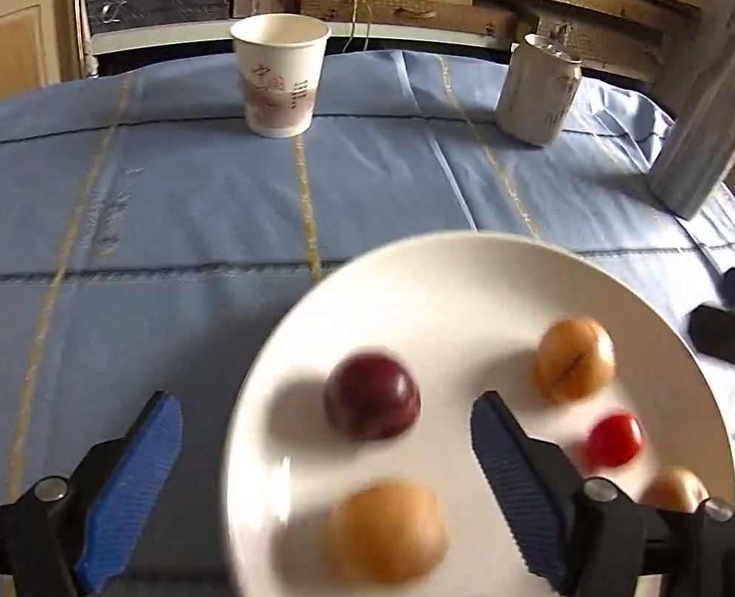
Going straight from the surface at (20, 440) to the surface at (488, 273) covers 258 millimeters.
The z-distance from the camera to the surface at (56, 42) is 740 millimeters.
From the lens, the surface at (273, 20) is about 295 millimeters away.
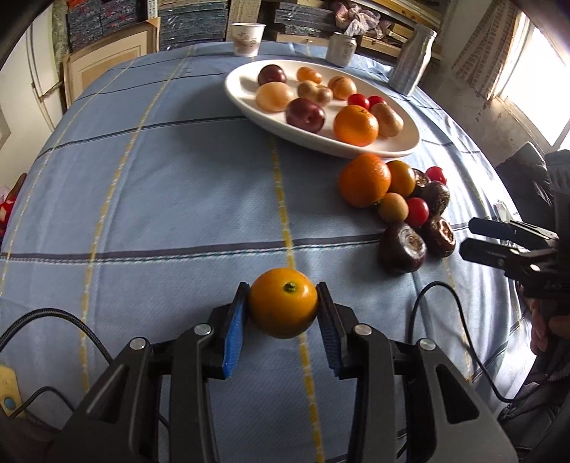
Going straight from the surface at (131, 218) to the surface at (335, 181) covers 182 millimeters.
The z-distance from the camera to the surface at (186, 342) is 67 millimeters.
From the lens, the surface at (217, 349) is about 70 millimeters away.
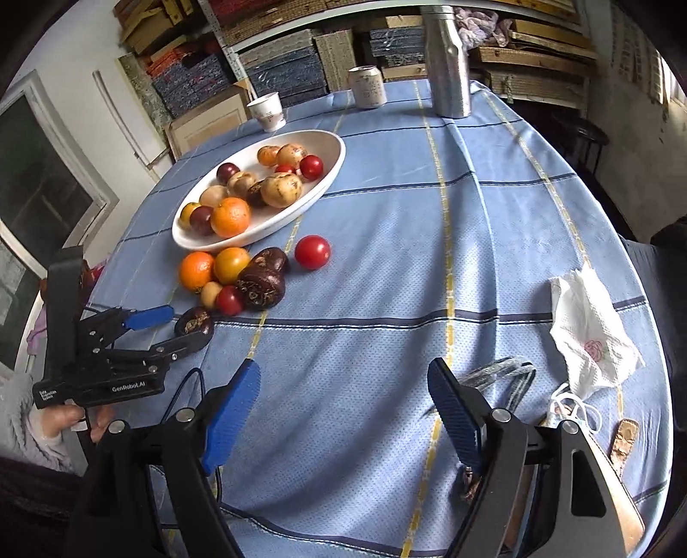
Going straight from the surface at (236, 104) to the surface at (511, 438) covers 1572 millimeters.
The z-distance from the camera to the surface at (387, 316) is 193 millimeters.
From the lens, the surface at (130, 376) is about 136 millimeters away.
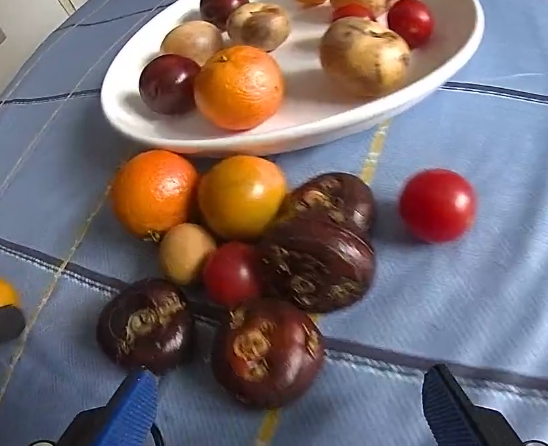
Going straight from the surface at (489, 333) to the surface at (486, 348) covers 6 millimeters.
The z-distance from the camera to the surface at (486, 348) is 130 millimeters.
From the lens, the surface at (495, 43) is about 229 millimeters away.
